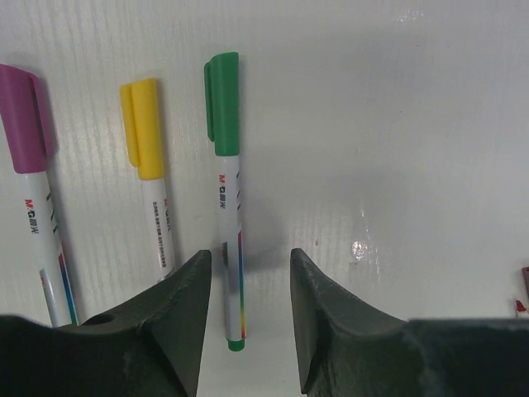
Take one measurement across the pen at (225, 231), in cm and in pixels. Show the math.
Actual size ~ 13.8 cm
Opposite edges: (221, 54), (228, 347)
Size in pixels = sqrt((228 - 221)**2 + (347 - 54)**2) = 293 px
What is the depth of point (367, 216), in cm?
16.3
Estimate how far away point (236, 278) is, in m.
0.15
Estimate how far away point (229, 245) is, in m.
0.15
